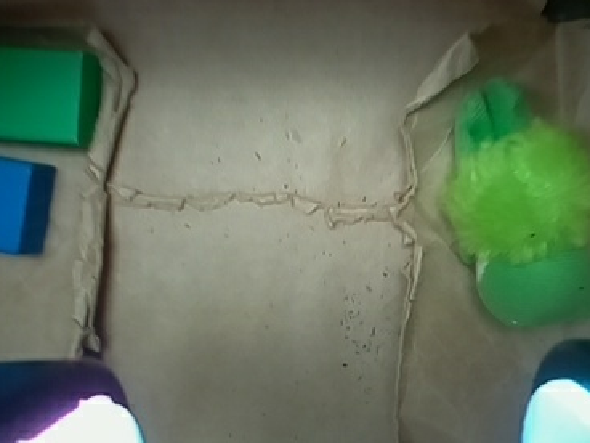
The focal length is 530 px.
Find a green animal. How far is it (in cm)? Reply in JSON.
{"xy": [525, 206], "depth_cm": 15.0}
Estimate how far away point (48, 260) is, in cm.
17.5
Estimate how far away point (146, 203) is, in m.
0.177
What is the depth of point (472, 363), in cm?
17.5
